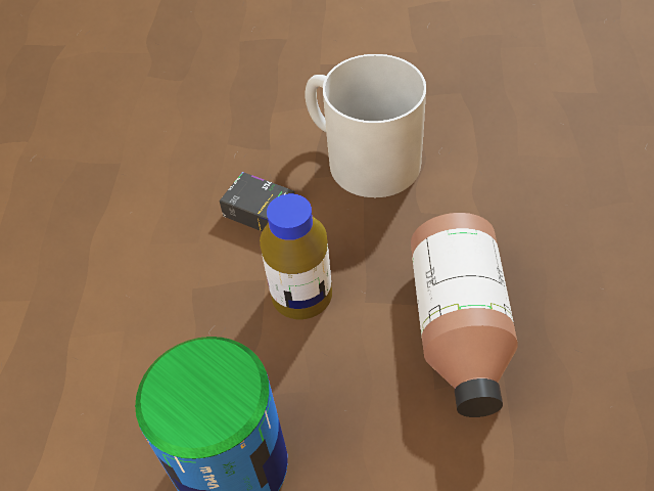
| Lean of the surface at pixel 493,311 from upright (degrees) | 63 deg |
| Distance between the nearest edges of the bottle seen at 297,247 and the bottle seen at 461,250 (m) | 0.062 meters |
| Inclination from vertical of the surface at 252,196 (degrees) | 90 deg |
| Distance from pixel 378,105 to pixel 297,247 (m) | 0.208 meters |
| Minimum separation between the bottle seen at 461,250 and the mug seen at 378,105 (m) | 0.077 meters |
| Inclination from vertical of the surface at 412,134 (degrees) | 0 deg |
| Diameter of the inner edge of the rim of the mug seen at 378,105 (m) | 0.079 meters |
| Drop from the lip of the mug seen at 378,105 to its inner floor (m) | 0.081 meters |
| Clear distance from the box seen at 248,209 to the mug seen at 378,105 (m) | 0.043 meters |
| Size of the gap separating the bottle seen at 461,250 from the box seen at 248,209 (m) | 0.113 meters |
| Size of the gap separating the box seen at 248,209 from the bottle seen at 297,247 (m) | 0.038 meters |
